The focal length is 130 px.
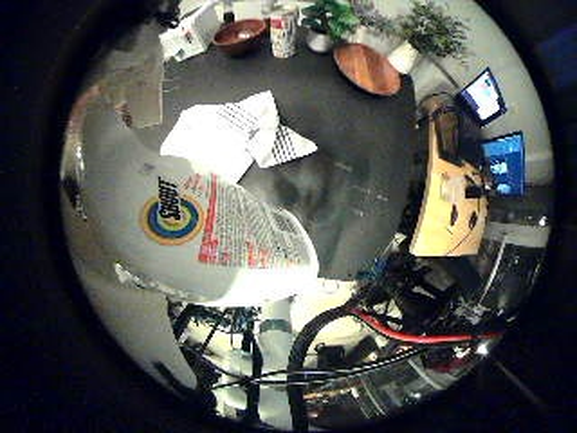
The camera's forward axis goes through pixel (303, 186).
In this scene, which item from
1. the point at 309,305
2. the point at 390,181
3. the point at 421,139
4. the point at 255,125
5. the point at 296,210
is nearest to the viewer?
the point at 255,125

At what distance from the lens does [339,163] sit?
1.178 ft

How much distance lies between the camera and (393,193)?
1.248 feet

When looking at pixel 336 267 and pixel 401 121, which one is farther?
pixel 401 121

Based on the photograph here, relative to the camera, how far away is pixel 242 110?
0.260 meters

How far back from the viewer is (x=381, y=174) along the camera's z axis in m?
0.376

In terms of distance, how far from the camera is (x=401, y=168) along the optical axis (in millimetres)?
388

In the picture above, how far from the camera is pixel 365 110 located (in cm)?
37.8

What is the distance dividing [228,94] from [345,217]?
1.621 feet

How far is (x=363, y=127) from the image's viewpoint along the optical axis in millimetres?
374

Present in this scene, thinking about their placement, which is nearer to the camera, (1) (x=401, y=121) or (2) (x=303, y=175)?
(2) (x=303, y=175)

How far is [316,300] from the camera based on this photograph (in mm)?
1132

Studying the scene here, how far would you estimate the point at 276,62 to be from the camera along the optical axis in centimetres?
34.5

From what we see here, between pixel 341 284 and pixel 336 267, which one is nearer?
pixel 336 267

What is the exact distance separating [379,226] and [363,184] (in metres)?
0.140

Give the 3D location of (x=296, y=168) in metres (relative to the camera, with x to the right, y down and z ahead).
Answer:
(-0.026, -0.036, 0.344)

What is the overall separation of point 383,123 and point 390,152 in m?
0.098

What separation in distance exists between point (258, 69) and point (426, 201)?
2.509 ft

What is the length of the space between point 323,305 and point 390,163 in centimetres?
159.5

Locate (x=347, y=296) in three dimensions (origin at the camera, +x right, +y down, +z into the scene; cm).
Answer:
(44.0, 124.9, 116.5)

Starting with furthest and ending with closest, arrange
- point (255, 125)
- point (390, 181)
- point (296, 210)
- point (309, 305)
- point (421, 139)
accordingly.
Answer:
point (309, 305) → point (421, 139) → point (390, 181) → point (296, 210) → point (255, 125)

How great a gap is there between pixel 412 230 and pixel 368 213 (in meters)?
0.902

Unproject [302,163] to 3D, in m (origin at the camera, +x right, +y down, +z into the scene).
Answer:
(-0.012, -0.050, 0.346)
